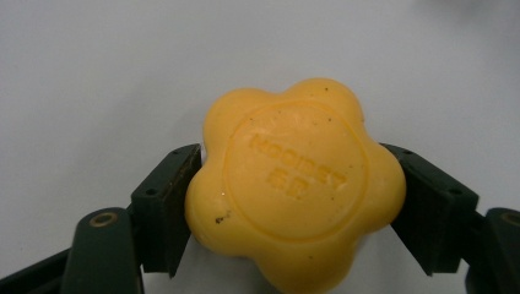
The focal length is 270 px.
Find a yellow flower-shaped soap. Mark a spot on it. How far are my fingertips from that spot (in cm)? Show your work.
Where the fingertips would meet: at (282, 164), depth: about 11.4 cm
Yellow flower-shaped soap: at (297, 186), depth: about 7.1 cm
Ahead = object depth - fingertip depth = 7.1 - 11.4 = -4.3 cm
Right of the fingertips: about 0.0 cm
Down from the fingertips: about 0.3 cm
Distance = sqrt(ahead^2 + right^2 + down^2) = sqrt((-4.3)^2 + 0.0^2 + 0.3^2) = 4.3 cm
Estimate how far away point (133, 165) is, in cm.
10.8
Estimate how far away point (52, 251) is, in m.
0.10
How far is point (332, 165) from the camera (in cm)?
7.2
